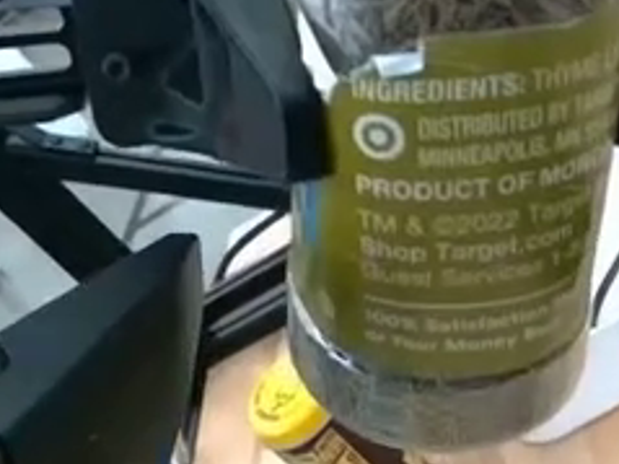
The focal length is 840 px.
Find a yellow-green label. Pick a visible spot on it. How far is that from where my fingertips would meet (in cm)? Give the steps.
Where the fingertips would meet: pixel (428, 274), depth ~ 10.9 cm
Yellow-green label: pixel (446, 216), depth ~ 9.2 cm
Forward = object depth - fingertip depth = 9.2 - 10.9 = -1.7 cm
Right of the fingertips ~ 0.0 cm
Down from the fingertips ~ -0.9 cm
Total distance = sqrt(forward**2 + right**2 + down**2) = sqrt((-1.7)**2 + 0.0**2 + (-0.9)**2) = 1.9 cm
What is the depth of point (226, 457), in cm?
57.6
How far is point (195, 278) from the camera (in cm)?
10.4
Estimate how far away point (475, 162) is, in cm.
8.9
